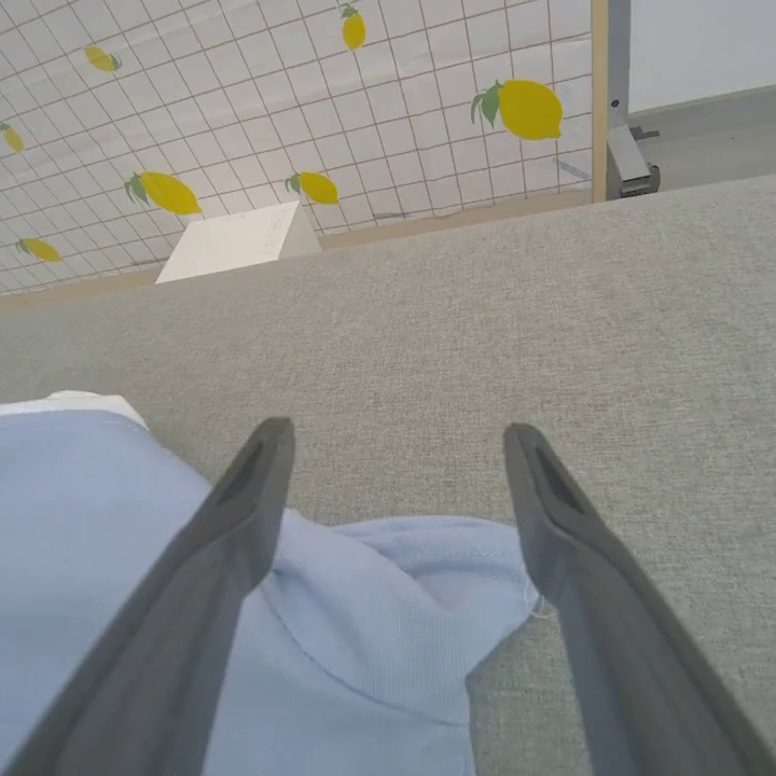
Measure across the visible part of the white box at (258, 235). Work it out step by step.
Physical size ~ 22.0 cm
Edge pixels: (173, 252), (310, 226)
Apparent size = sqrt((310 - 173)**2 + (252 - 226)**2) = 139 px
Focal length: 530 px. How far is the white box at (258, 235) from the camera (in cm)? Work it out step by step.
Depth = focal length * physical size / apparent size = 530 * 22.0 / 139 = 83.9 cm
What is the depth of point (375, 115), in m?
0.690
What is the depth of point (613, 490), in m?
0.188
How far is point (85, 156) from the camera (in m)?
0.796
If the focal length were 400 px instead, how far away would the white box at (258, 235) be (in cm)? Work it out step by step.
Depth = focal length * physical size / apparent size = 400 * 22.0 / 139 = 63.3 cm
